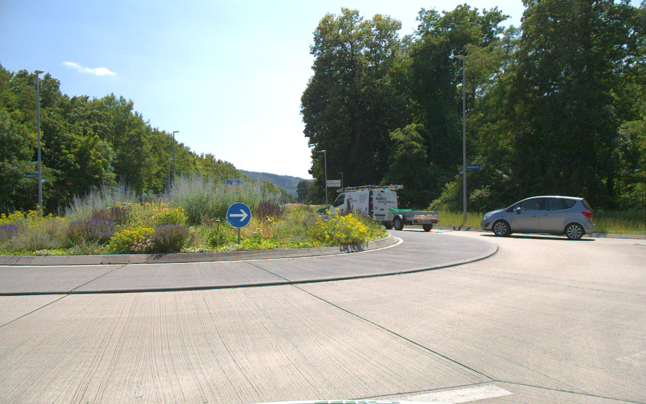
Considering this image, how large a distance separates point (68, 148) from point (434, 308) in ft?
203

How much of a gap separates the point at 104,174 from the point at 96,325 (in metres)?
59.5

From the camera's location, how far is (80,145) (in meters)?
59.0

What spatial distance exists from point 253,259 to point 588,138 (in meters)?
30.5

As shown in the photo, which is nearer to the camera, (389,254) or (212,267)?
(212,267)

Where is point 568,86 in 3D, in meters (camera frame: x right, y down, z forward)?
(15.11, -6.70, 34.12)

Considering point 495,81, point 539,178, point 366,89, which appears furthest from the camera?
point 366,89

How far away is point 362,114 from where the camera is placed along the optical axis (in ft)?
212

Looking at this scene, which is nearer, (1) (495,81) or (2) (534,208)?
(2) (534,208)

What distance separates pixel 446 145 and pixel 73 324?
5518 cm

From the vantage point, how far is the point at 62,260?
37.2ft

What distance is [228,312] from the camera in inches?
279

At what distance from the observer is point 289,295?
8.13m

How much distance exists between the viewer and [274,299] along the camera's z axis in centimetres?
784

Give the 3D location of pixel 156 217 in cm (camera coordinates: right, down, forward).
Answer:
(-508, 52, 1603)

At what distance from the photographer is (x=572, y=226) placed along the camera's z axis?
20364mm

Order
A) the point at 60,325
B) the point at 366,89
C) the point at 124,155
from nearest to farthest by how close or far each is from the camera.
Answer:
the point at 60,325, the point at 366,89, the point at 124,155

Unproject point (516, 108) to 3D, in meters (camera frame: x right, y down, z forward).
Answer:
(15.42, -7.06, 44.59)

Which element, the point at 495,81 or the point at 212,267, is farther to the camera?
the point at 495,81

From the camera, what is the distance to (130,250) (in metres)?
12.0

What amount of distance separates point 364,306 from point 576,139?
106 ft

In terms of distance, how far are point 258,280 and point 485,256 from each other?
6085 mm

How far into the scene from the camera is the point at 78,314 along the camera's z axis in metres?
6.99
